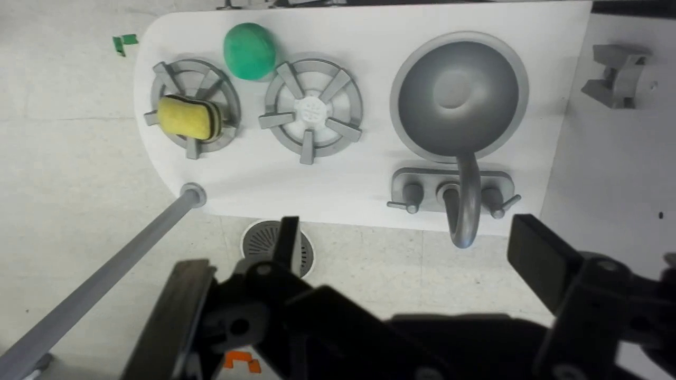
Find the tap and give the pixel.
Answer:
[469,197]

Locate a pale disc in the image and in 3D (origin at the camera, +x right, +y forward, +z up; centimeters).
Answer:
[452, 89], at (14.4, 49.8, 13.1)

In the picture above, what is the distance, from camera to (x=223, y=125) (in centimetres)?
55.7

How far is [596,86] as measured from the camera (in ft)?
1.171

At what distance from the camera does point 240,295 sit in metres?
0.111

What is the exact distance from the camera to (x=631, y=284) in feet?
0.361

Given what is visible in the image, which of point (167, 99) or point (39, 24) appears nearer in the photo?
point (167, 99)

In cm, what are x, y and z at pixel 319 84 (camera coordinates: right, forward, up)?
(-2.7, 51.9, 14.4)

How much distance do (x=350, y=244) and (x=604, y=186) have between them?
31.40 inches

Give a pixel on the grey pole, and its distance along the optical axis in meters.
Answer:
(106, 275), 0.473 meters

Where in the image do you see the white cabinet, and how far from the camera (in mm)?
(602, 174), 369 mm

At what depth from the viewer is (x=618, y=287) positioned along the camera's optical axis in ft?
0.347

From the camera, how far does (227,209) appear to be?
64.5cm

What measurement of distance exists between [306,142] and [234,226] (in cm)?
76.1

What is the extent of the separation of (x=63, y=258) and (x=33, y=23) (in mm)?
811

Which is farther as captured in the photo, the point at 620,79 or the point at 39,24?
the point at 39,24

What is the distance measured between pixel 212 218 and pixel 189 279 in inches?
46.85

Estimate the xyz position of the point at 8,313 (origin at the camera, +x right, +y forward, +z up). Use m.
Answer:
(-1.377, 1.613, -0.506)

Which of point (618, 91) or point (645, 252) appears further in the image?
point (618, 91)

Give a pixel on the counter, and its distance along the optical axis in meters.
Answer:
[317, 185], 0.594 meters

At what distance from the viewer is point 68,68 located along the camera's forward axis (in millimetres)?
1082

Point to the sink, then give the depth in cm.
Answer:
(454, 124), 51.4 cm

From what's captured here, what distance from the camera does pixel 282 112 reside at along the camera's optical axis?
548 millimetres
